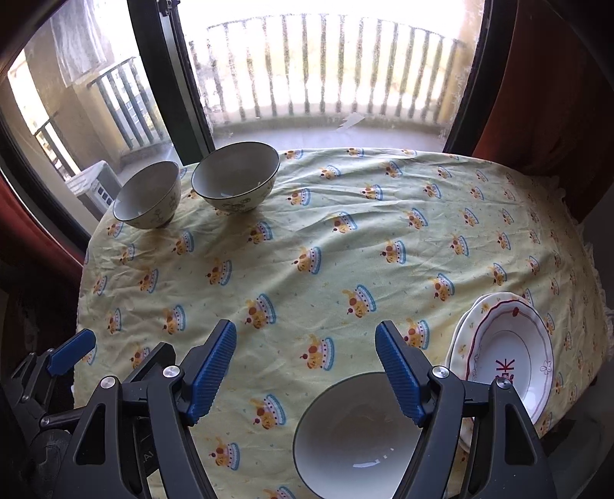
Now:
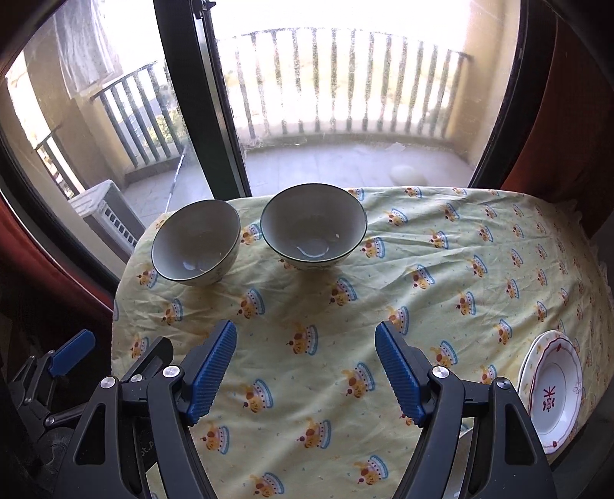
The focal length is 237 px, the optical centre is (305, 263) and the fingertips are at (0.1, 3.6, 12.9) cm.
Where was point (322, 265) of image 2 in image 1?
[233, 203]
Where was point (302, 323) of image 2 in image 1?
[221, 258]
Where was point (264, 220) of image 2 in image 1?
[197, 172]
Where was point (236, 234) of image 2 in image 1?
[176, 185]
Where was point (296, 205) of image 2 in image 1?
[226, 161]
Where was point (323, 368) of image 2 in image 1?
[230, 297]
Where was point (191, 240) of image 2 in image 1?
[147, 194]
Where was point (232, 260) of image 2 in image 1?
[171, 205]
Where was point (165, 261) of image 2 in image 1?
[124, 210]
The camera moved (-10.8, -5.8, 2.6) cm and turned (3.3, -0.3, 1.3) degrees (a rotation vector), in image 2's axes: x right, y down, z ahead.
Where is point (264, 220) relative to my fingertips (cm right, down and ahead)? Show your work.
Match in image 1: (197, 172)
Lens distortion: too large to triangulate
Depth: about 28.0 cm
Right of the camera = (x - centre x) * depth / focal length = (264 - 305) * 28.0 / 237 = -4.8 cm
Down from the camera = (y - centre y) * depth / focal length = (220 - 263) * 28.0 / 237 = -5.1 cm
Offset = (right, down, depth) - fingertips = (-4.8, -5.1, 28.0) - (0.1, 3.6, 12.9) = (-4.9, -8.7, 15.1) cm
Between the fingers? no
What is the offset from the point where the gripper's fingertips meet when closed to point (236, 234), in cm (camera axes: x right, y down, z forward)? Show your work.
Match in image 1: (176, 185)
Lens distortion: too large to triangulate
Depth: about 28.3 cm
Right of the camera: about -8.5 cm
Down from the camera: about -3.5 cm
Offset = (right, down, depth) - fingertips = (-8.5, -3.5, 28.3) - (0.1, 3.6, 12.9) = (-8.6, -7.1, 15.4) cm
Between the fingers? no
